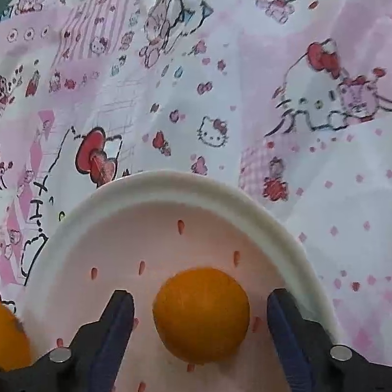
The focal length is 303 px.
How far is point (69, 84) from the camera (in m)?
0.254
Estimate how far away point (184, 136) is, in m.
0.171
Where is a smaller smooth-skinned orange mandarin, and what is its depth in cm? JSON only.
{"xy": [201, 314], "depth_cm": 11.7}
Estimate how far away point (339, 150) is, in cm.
13.2
